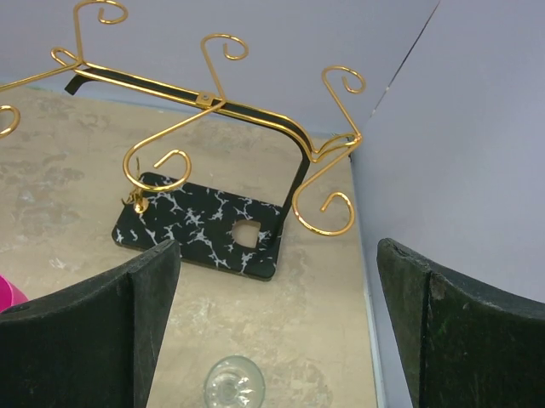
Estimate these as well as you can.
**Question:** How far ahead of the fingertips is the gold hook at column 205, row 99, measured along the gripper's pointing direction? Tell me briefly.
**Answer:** About 212 mm along the axis.

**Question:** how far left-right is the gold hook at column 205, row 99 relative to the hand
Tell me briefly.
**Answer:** 71 mm to the left, roughly.

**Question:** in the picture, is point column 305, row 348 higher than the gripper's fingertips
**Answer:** No.

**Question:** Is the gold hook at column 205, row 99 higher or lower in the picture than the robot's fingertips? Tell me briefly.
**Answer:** In the picture, the gold hook at column 205, row 99 appears higher than the robot's fingertips.

